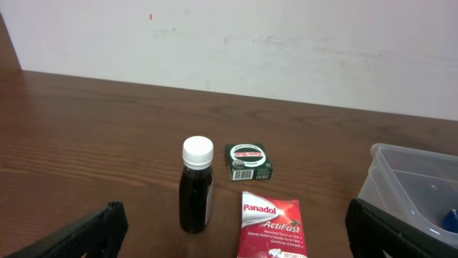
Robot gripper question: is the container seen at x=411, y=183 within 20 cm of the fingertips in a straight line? No.
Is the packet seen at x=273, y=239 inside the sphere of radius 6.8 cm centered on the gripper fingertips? No.
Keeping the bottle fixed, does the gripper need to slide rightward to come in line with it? No.
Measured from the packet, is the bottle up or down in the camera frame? up
